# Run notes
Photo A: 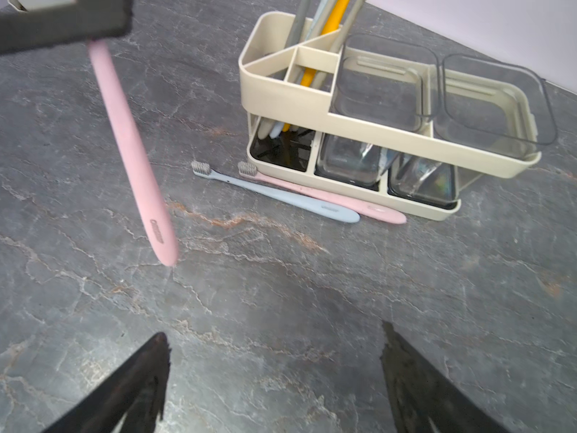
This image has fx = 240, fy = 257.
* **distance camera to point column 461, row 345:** 9 inches
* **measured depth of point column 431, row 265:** 10 inches
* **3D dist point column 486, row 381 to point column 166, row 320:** 11 inches
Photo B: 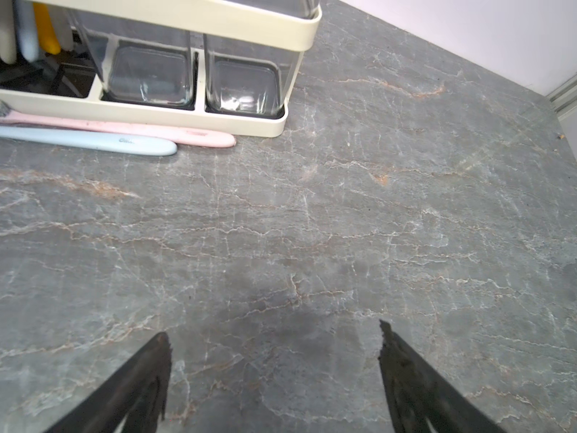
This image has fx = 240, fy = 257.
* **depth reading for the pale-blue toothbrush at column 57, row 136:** 7 inches
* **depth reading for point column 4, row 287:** 5 inches
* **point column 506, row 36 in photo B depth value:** 16 inches
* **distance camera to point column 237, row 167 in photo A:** 11 inches
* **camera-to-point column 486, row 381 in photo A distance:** 9 inches
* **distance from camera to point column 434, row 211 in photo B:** 10 inches
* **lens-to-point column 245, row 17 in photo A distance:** 15 inches
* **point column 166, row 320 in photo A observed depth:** 8 inches
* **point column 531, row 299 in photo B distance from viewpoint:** 10 inches
